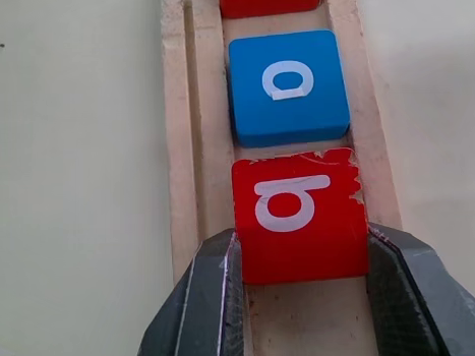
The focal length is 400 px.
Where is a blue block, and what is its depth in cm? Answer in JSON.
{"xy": [275, 69], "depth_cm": 11.3}
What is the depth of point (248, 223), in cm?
9.3
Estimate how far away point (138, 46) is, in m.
0.13
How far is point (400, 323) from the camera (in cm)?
7.2
